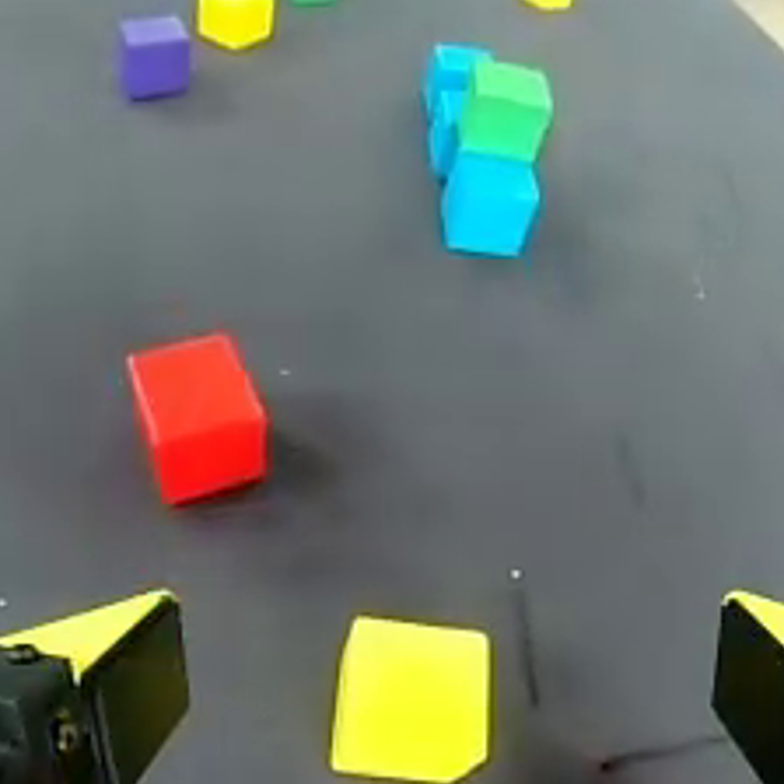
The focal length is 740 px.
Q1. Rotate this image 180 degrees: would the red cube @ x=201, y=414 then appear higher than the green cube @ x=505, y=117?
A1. yes

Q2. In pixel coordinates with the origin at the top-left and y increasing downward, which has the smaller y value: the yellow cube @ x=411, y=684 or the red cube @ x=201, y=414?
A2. the red cube

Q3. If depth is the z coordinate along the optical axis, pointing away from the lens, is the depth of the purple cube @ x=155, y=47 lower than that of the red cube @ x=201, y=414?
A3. no

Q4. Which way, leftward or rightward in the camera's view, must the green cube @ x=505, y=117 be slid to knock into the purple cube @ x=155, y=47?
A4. leftward

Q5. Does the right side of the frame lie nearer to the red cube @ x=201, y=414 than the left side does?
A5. no

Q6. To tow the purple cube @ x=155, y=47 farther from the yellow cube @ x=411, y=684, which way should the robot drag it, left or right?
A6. left

